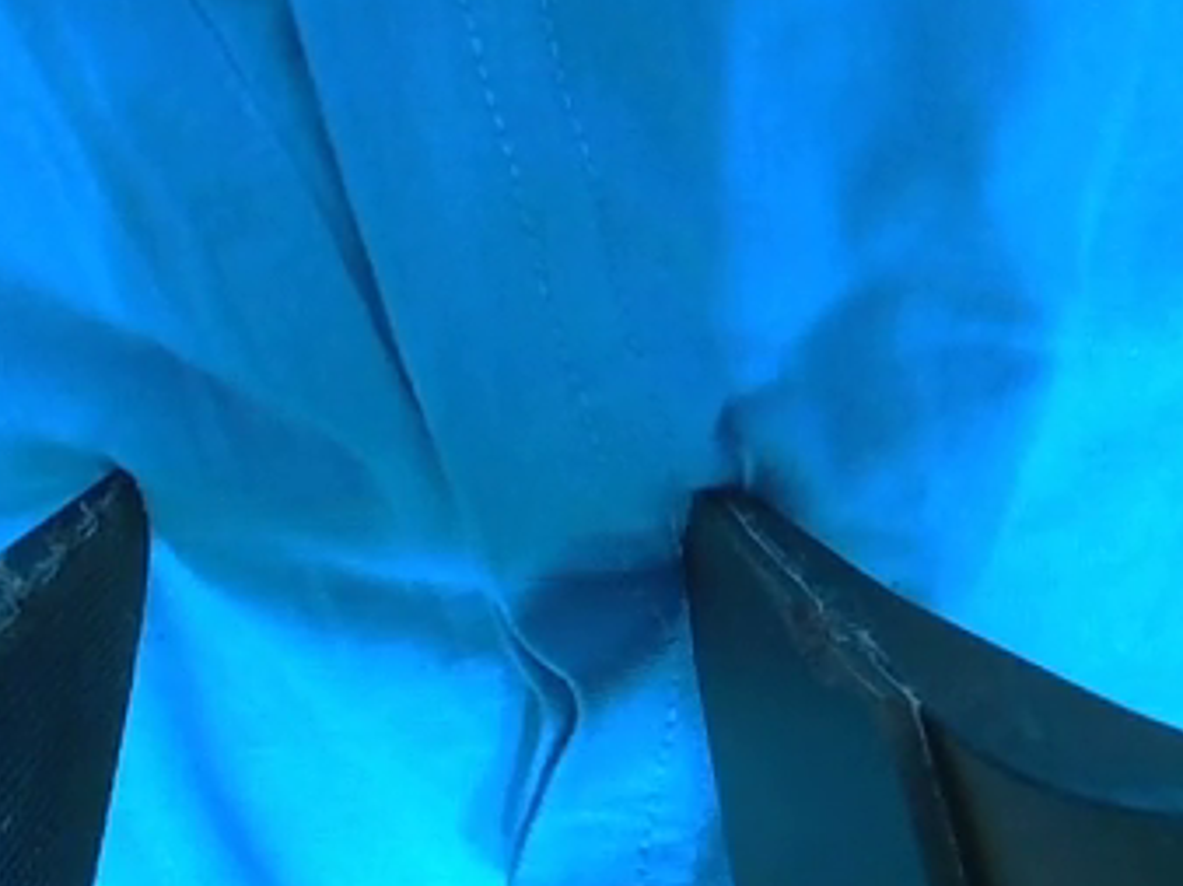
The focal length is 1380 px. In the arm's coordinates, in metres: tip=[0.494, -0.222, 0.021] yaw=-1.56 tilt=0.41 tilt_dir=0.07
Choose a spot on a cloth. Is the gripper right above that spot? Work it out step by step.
Cloth: at (442, 29)
Spot straight below the gripper: (427, 505)
Gap right in the picture ≈ 0.002 m
Gap up in the picture ≈ 0.053 m
Picture right, in the arm's axes = (cos(yaw), sin(yaw)) = (cos(-1.56), sin(-1.56)) = (0.011, -1.000)
Picture up, in the arm's axes = (-sin(yaw), cos(yaw)) = (1.000, 0.011)
Move = gap right * picture right + gap up * picture up = 0.002 * (0.011, -1.000) + 0.053 * (1.000, 0.011) = (0.053, -0.001) m
Target = tip + move = (0.494, -0.222) + (0.053, -0.001) = (0.547, -0.223) m
Length of the move = sqrt(0.053^2 + (-0.001)^2) = 0.053 m
Lined up (within 0.02 m)? 0.053 >= 0.02, so no
